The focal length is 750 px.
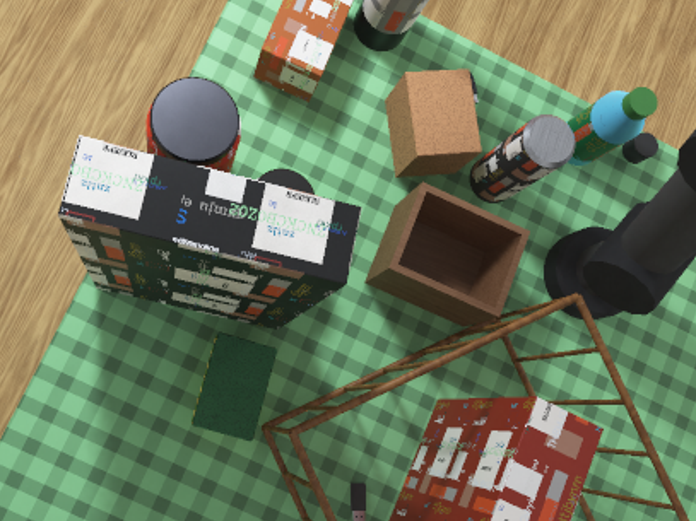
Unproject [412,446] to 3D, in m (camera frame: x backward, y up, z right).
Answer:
(-0.789, -0.195, 0.068)

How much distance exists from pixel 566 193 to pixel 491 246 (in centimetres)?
12.8

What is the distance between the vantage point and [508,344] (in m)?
0.828

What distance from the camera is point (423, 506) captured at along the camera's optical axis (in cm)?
70.3

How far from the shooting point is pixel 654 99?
791 mm

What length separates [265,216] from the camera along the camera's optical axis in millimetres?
490

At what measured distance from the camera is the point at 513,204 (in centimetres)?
87.0

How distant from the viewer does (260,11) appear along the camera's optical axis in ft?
2.757

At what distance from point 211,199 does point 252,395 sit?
30.2cm

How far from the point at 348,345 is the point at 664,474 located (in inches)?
12.31

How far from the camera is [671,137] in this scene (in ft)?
5.629

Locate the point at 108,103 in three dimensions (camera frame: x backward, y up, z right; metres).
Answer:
(-1.430, 0.302, -0.458)

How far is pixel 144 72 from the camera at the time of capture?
4.786 feet

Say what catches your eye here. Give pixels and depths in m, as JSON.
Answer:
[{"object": "can", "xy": [522, 159], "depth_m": 0.748}, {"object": "box", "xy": [493, 499], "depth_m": 0.584}, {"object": "bin", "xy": [447, 257], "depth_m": 0.835}, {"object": "sponge", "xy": [235, 386], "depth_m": 0.728}]
